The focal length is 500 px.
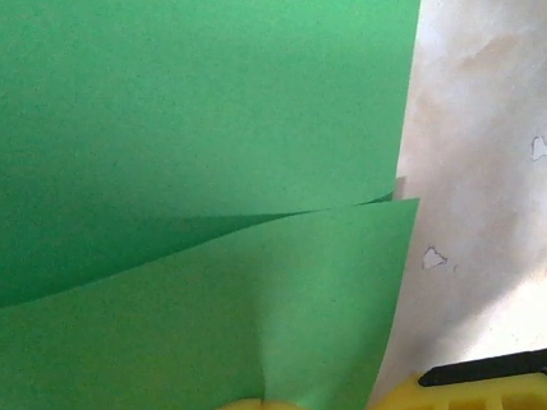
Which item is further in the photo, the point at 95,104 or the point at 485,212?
the point at 485,212

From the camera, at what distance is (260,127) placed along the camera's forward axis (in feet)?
0.23

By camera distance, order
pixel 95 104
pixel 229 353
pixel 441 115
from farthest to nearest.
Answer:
pixel 441 115 → pixel 229 353 → pixel 95 104

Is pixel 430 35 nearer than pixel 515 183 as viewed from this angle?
Yes

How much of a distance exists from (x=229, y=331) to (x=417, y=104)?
5.5cm

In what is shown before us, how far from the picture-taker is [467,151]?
0.12m

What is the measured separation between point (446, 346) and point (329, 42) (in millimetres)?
103

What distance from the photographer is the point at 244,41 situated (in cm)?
6.6

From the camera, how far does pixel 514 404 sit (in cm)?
10.5

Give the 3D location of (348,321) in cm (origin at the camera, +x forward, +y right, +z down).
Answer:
(10.1, 1.5, 2.4)

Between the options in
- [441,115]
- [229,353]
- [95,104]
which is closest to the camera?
[95,104]

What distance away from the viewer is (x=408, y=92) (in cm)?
9.4

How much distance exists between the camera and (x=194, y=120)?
0.210 ft

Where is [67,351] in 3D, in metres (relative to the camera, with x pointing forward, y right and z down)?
(0.060, -0.025, 0.018)

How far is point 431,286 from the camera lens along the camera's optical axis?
12.5cm

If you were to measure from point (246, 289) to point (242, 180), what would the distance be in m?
0.02

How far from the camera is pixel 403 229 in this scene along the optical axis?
10.5cm

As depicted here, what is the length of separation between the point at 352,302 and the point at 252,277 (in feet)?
0.10

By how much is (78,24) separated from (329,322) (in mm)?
68

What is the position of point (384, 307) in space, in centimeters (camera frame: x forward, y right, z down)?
(10.9, 2.4, 2.2)

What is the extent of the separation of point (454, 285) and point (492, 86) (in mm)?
52

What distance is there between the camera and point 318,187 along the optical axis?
0.08m

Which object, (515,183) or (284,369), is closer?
(284,369)
